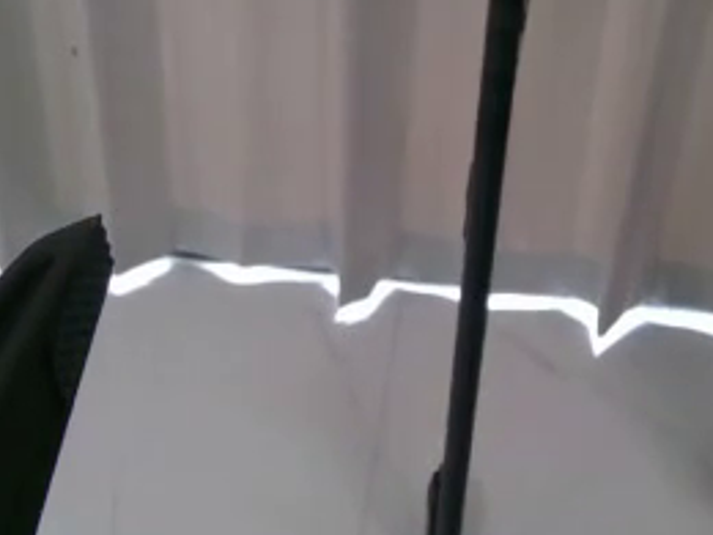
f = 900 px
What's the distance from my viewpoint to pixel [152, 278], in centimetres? approximately 146.6 cm
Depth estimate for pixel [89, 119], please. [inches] approximately 53.8 in
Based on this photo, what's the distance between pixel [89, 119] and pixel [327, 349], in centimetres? approximately 50.7 cm
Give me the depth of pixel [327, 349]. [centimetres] approximately 133.7 cm
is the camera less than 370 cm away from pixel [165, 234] yes
